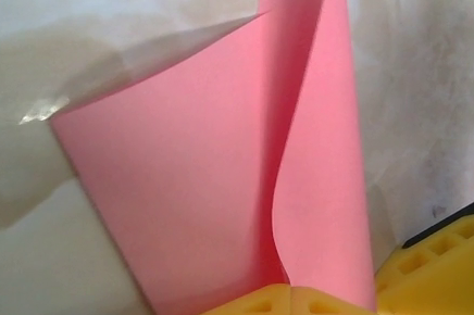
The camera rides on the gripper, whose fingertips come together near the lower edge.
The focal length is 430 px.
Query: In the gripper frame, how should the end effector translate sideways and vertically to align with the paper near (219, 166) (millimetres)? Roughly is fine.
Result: left by 15 and up by 30
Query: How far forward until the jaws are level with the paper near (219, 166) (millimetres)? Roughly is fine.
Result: 9
